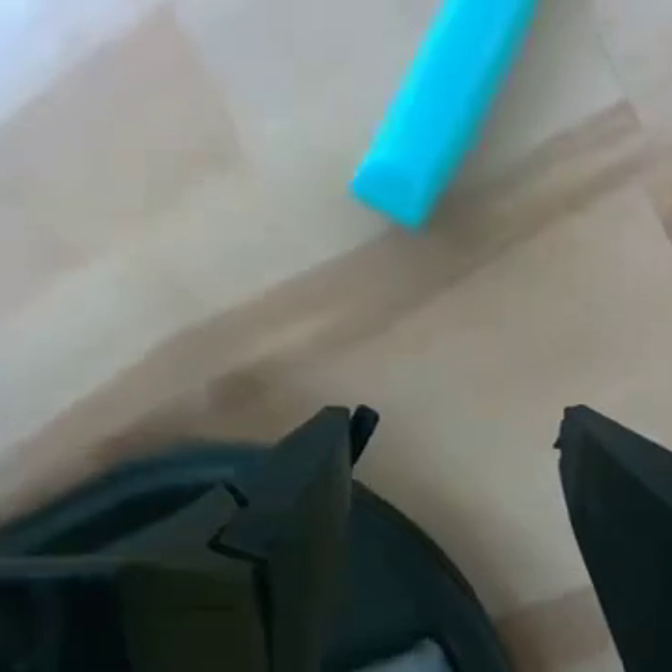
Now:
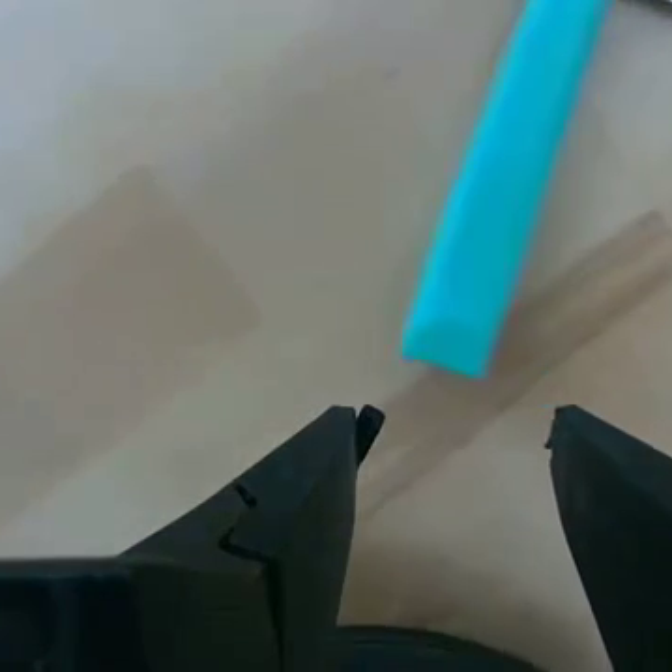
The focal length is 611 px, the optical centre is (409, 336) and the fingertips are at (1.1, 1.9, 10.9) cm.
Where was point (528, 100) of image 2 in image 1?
out of view
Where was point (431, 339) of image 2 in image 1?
[375, 184]
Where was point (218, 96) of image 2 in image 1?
out of view
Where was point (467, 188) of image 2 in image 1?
[433, 38]
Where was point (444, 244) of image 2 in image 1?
[403, 91]
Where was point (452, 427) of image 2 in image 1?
[403, 292]
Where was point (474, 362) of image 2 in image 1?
[410, 210]
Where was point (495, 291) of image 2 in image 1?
[444, 144]
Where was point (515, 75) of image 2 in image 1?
out of view
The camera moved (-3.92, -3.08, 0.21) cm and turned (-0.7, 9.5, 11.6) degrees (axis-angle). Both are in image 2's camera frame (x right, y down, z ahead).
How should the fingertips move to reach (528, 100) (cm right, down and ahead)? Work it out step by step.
Match in image 1: out of view, so can't triangulate
Depth ≈ 11.7 cm
Right of the camera = (x - centre x) × depth / focal length = (528 - 409) × 11.7 / 611 = 2.3 cm
Down from the camera = (y - centre y) × depth / focal length = (100 - 336) × 11.7 / 611 = -4.5 cm
Offset = (right, down, depth) - fingertips = (2.3, -4.5, 11.7) - (1.1, 1.9, 10.9) = (1.2, -6.4, 0.8) cm
Would closing now pinch that exact spot? no
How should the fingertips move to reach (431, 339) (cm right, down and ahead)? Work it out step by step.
Match in image 1: (375, 184)
Lens distortion: small
With the camera's turn undone = (375, 184) rotated by (0.7, -9.5, -11.6) degrees = (240, 192)
Parallax in x = 240 - 431 = -191 px
Pixels from centre = 240 - 409 = -169 px
Depth = (focal length × move right - pixels from centre × move ahead) / parallax = (611 × (-3.92) - (-169) × 0.21) / (-191) = (-2395.12 - (-35.49)) / (-191) = -2359.63 / (-191) = 12.4 cm
Right of the camera = (x - centre x) × depth / focal length = (431 - 409) × 12.4 / 611 = 0.4 cm
Down from the camera = (y - centre y) × depth / focal length = (339 - 336) × 12.4 / 611 = 0.1 cm
Offset = (right, down, depth) - fingertips = (0.4, 0.1, 12.4) - (1.1, 1.9, 10.9) = (-0.7, -1.8, 1.5) cm
Would closing now pinch that exact spot? no
